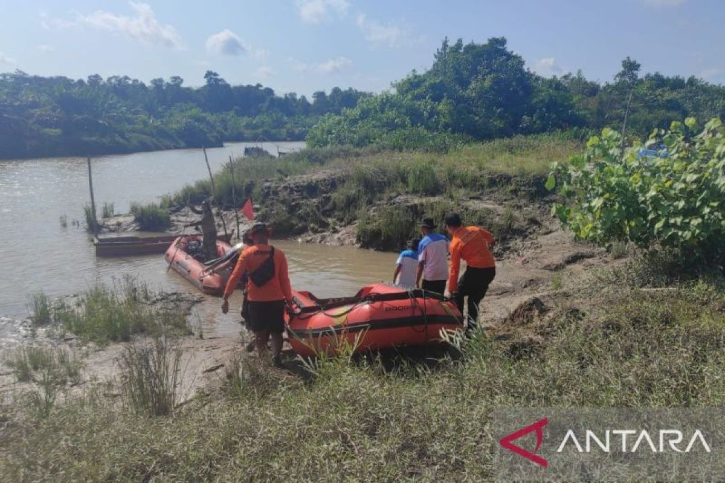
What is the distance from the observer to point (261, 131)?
72.9 metres

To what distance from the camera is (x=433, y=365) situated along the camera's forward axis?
5.98 metres

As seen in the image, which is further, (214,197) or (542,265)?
(214,197)

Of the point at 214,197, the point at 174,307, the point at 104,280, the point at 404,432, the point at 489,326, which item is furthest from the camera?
the point at 214,197

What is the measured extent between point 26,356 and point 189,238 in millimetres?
6428

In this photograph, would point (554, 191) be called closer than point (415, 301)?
No

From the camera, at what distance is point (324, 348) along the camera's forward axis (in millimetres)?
6160

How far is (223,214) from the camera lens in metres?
18.2

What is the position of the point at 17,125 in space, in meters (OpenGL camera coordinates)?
(-26.46, 8.86, -43.16)

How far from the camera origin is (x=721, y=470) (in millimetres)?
2881

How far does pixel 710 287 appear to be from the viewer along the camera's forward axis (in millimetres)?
5676

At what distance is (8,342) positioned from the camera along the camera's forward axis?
7848 millimetres

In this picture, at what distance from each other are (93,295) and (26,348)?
216 centimetres

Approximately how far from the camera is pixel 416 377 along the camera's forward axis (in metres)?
5.27

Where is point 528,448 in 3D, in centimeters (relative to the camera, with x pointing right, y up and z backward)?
(100, -124, -338)

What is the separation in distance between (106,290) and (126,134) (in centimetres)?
4678

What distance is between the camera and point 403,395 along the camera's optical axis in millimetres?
4035

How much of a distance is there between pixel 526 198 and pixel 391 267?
3.92m

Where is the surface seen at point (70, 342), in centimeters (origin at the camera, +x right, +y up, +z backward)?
(-396, -137, -764)

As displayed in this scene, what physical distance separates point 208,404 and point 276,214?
11836 millimetres

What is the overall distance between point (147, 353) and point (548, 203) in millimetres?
10668

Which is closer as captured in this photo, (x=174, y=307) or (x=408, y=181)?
(x=174, y=307)

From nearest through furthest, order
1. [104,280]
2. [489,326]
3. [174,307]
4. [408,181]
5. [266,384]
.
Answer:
[266,384]
[489,326]
[174,307]
[104,280]
[408,181]
